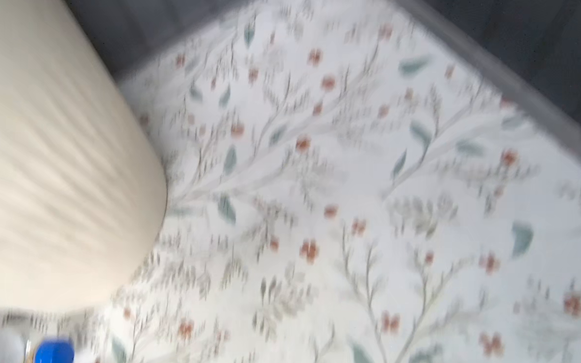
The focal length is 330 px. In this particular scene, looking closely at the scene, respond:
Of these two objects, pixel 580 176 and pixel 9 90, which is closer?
pixel 9 90

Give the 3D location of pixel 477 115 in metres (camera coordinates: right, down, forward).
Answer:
(0.156, -0.052, 0.339)

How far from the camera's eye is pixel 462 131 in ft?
1.091

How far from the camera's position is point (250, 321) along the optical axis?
270 mm

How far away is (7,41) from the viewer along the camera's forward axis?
14.4cm

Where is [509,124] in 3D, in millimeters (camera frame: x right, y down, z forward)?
(176, -42, 331)

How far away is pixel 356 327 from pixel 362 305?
17mm

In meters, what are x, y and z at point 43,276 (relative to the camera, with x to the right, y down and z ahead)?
(-0.182, 0.065, 0.206)

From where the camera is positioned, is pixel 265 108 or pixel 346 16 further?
pixel 346 16

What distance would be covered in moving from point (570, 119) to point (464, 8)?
0.146m

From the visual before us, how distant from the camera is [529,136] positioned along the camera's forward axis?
325 millimetres

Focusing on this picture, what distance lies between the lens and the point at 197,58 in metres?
0.420

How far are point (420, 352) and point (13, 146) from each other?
29.2 centimetres

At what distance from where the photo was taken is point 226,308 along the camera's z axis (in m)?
0.276

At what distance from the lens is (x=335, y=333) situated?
262mm

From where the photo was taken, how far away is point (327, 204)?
31.3 cm

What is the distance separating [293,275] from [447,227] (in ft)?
0.413

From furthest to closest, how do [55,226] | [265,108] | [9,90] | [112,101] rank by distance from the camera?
1. [265,108]
2. [112,101]
3. [55,226]
4. [9,90]

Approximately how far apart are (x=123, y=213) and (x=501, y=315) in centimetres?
29.2

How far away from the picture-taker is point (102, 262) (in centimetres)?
25.1

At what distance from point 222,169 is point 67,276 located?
0.175m

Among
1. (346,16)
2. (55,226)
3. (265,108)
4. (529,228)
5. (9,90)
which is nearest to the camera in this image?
(9,90)

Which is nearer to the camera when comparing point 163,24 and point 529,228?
point 529,228
